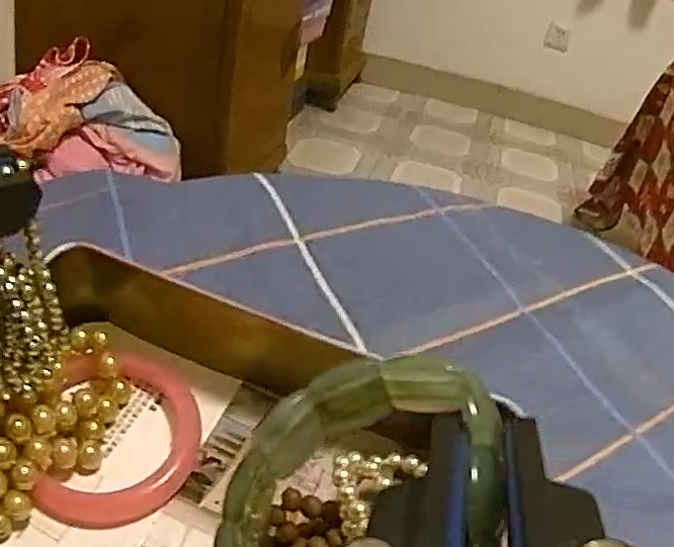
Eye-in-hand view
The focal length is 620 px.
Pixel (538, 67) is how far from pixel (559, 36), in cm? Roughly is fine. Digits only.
14

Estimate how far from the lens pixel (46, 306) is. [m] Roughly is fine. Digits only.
0.18

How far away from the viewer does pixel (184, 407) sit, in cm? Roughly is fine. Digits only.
24

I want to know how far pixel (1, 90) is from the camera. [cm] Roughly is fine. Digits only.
110

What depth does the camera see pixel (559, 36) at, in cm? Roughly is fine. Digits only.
202

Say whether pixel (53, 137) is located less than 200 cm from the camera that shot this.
yes

